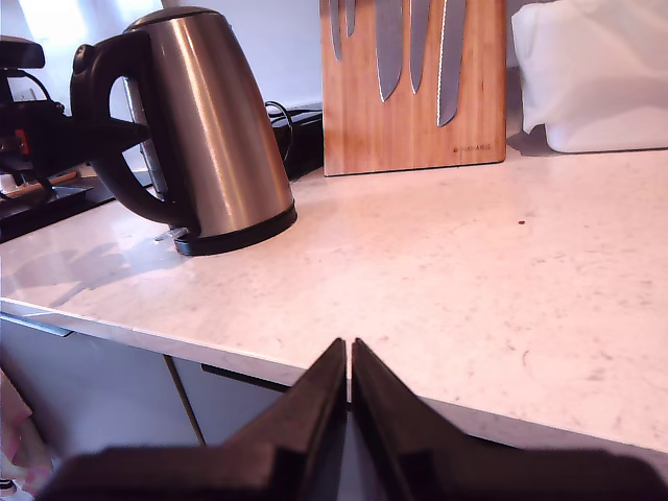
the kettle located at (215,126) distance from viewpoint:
484 millimeters.
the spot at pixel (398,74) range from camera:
687 millimeters.
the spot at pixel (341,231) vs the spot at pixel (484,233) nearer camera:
The spot at pixel (484,233).
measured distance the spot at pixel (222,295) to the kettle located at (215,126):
181 millimeters.
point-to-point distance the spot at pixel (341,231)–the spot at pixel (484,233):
154 millimeters.
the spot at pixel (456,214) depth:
479 millimeters.
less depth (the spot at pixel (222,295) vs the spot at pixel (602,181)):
The spot at pixel (222,295).
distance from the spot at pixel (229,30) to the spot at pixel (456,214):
302 millimeters.
